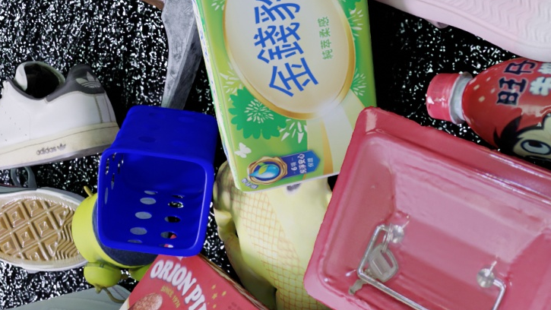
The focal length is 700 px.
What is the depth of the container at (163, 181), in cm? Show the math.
Endpoints: (155, 106), (155, 255)
Real size ≈ 12.2 cm
Apparent size = 255 − 106 = 149 px
Depth = focal length × real size / apparent size = 700 × 12.2 / 149 = 57.3 cm
